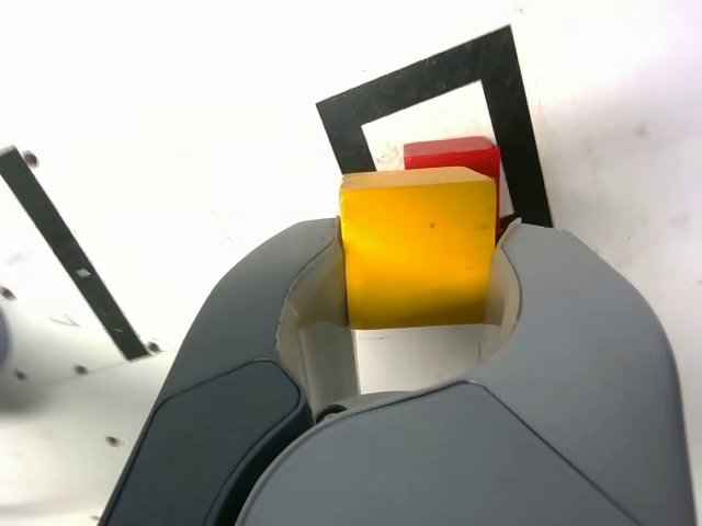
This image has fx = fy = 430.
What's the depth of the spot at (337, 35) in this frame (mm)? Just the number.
202

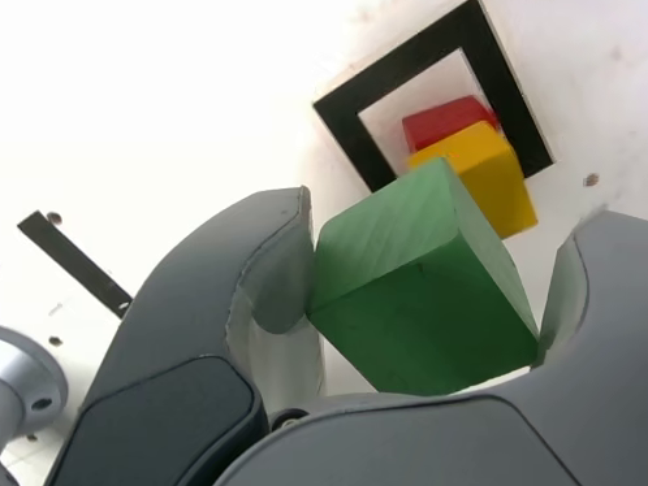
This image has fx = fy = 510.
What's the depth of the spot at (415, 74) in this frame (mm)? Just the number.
266

